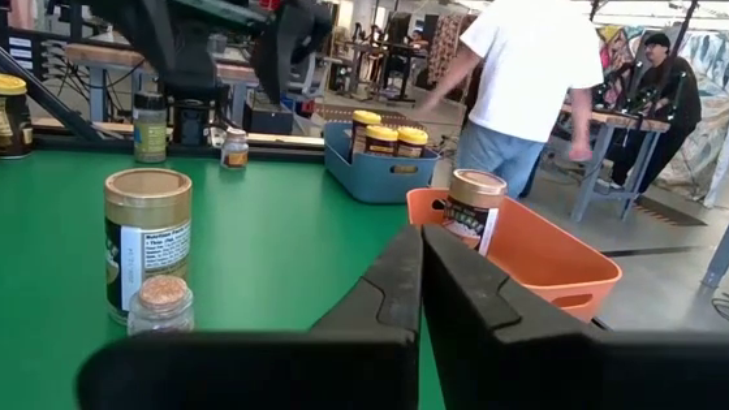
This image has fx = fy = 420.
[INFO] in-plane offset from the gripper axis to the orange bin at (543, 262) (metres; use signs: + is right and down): 0.178, 0.195
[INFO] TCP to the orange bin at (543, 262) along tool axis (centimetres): 30.5
